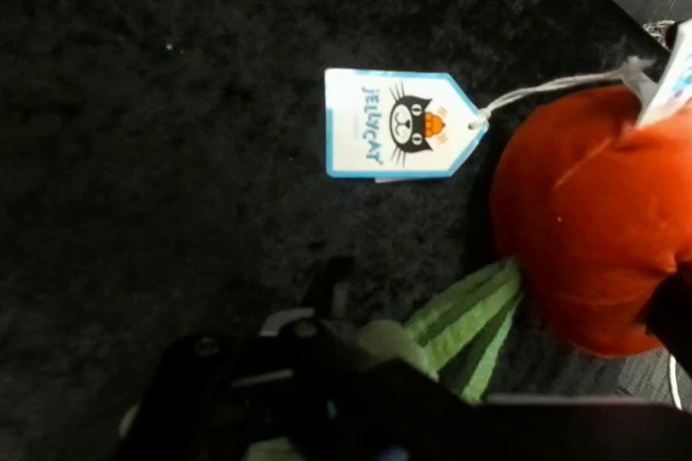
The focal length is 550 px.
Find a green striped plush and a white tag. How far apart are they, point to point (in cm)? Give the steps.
Green striped plush: at (469, 309), depth ≈ 17.9 cm
White tag: at (391, 125), depth ≈ 17.6 cm
Gap across the image ≈ 6.5 cm
Depth gap = 17.9 - 17.6 = 0.3 cm
Total distance = √(gap across the image² + depth gap²) = √(6.5² + 0.3²) = 6.5 cm
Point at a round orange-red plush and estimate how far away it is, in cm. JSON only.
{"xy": [614, 206], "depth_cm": 14.9}
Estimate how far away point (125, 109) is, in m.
0.145
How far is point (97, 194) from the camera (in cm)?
14.3
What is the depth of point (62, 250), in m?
0.140
